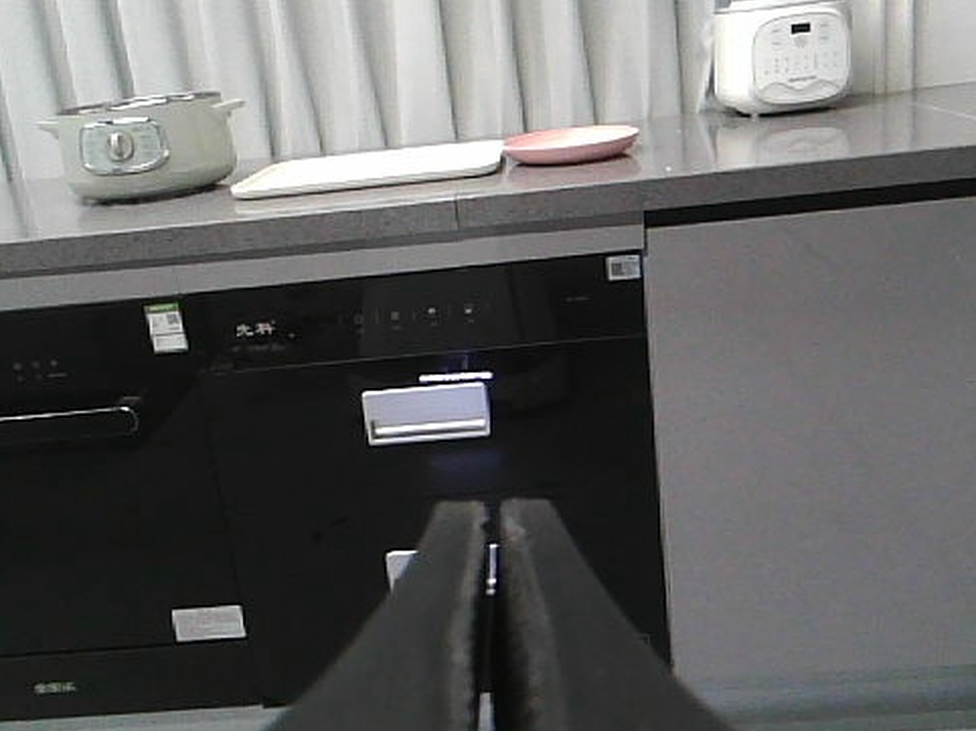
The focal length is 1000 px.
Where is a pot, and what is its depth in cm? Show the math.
Position in the image: (138, 144)
Edge pixels: (63, 155), (232, 137)
Size in pixels = √((232 - 63)² + (155 - 137)²) = 170 px
Actual size ≈ 23.7 cm
Distance from the camera = focal length · actual size / size in pixels = 1000 · 23.7 / 170 = 139.4 cm
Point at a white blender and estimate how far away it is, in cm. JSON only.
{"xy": [782, 21], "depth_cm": 154.1}
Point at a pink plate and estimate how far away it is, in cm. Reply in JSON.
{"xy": [570, 144], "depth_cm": 148.4}
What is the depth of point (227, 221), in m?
1.239
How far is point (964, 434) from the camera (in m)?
1.289
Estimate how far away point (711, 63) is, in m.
1.744
